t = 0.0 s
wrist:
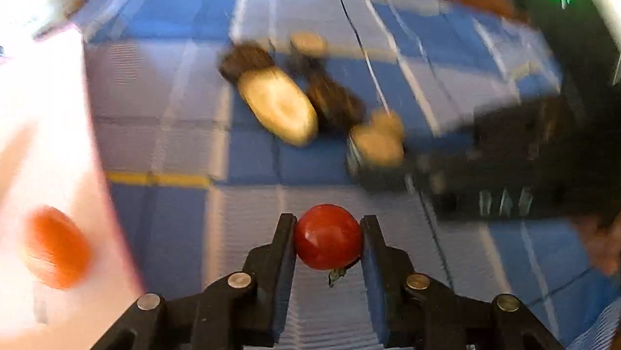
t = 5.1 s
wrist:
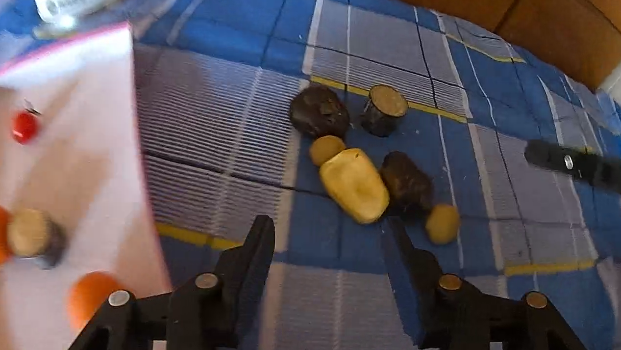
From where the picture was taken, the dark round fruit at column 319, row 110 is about 213mm away.
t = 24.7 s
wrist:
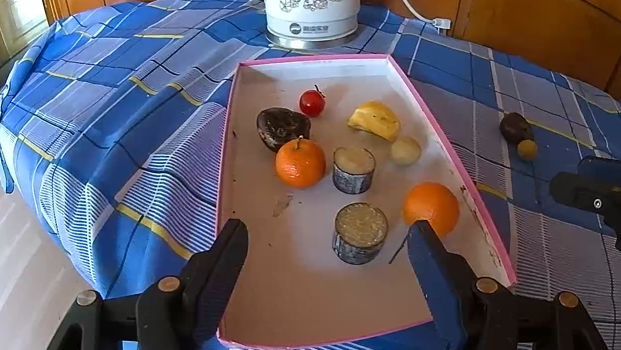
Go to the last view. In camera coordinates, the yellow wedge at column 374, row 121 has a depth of 268mm.
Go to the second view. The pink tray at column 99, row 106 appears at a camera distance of 182mm.
